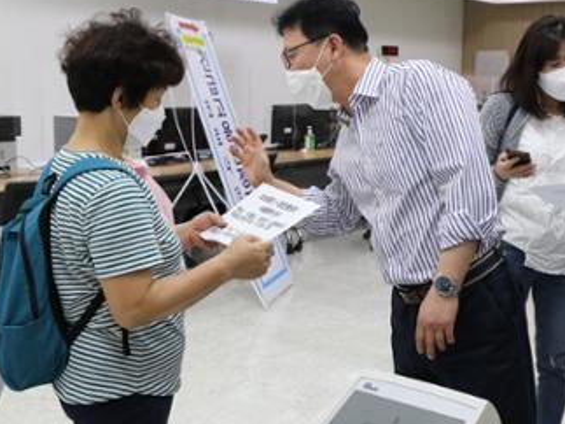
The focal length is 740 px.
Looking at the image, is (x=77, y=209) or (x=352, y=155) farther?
(x=352, y=155)

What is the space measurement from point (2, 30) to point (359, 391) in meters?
6.50

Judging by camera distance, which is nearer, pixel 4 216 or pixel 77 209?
pixel 77 209

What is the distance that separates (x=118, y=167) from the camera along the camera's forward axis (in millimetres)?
1358

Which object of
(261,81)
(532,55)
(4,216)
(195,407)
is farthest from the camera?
(261,81)

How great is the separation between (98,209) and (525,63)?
4.95 feet

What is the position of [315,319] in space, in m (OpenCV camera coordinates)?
(0.20, 0.64, 4.44)

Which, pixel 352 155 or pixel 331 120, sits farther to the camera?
pixel 331 120

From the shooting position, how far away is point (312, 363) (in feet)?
12.2

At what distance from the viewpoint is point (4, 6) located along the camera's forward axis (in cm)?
683

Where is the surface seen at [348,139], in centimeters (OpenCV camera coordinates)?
(17, -18, 184)

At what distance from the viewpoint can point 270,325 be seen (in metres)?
4.31

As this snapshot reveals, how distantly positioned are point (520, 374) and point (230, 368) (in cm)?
209

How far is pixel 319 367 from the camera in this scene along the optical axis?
12.0ft

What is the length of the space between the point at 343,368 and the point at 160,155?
9.55 feet

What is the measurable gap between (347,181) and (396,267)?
0.87 feet

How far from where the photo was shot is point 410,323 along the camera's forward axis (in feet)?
5.87

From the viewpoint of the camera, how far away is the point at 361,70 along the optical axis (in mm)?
1773

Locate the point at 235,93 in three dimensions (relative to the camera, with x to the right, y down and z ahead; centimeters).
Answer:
(-59, -148, 925)

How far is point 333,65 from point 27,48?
6.00 metres

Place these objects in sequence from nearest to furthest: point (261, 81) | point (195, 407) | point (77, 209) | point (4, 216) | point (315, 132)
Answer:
1. point (77, 209)
2. point (195, 407)
3. point (4, 216)
4. point (315, 132)
5. point (261, 81)

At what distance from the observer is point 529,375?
1.79 meters

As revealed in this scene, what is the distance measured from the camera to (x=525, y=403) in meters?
1.77
